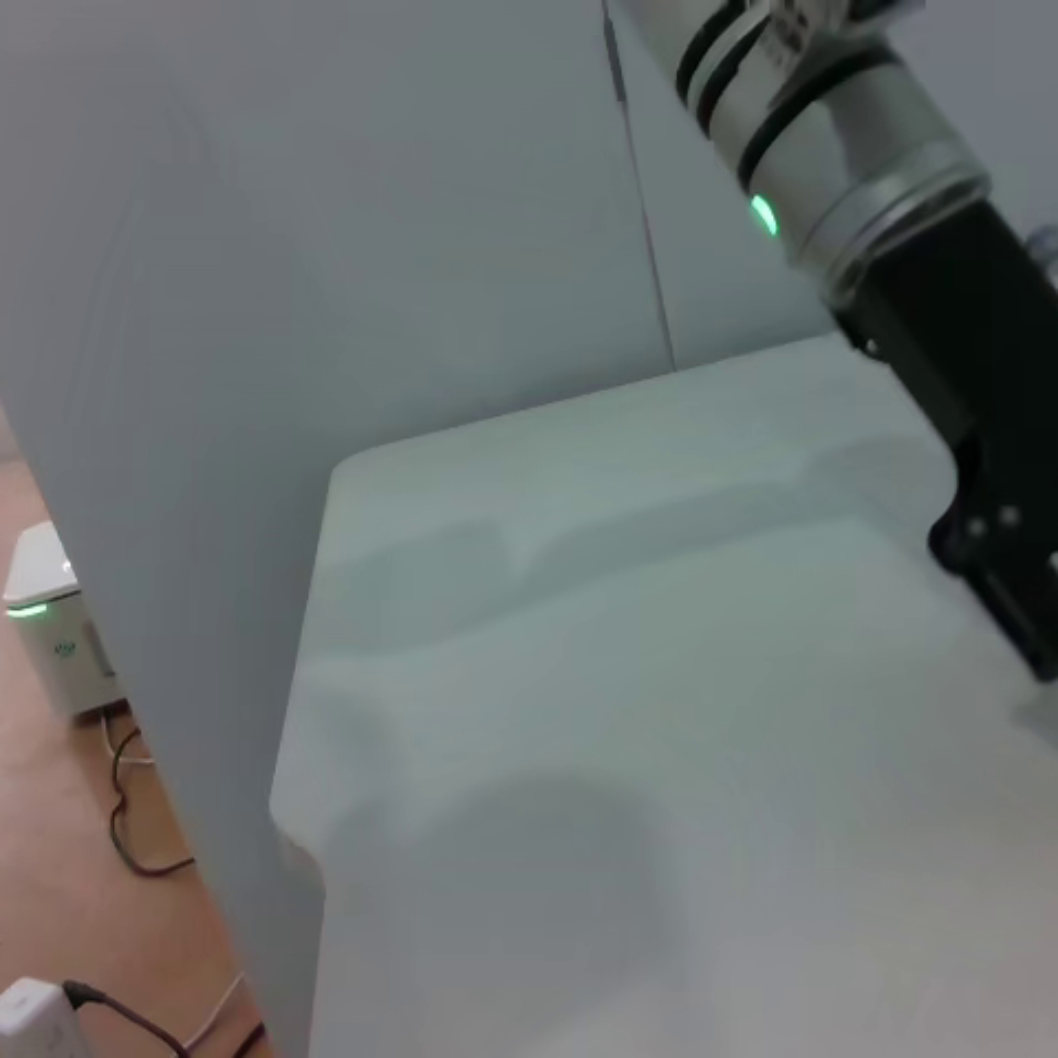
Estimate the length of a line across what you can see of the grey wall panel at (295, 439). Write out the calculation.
Actual span ≈ 35.9 cm
Endpoints: (64, 538), (654, 286)
Apparent span = sqrt((654 - 64)^2 + (538 - 286)^2) = 642 px
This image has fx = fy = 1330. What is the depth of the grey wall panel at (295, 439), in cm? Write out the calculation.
Depth = focal length * actual span / apparent span = 1330 * 35.9 / 642 = 74.4 cm
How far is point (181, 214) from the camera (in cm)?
68.3
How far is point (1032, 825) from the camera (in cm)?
36.7
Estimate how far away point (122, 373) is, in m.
0.715
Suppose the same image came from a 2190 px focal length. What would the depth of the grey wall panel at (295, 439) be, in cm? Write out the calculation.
Depth = focal length * actual span / apparent span = 2190 * 35.9 / 642 = 122.5 cm
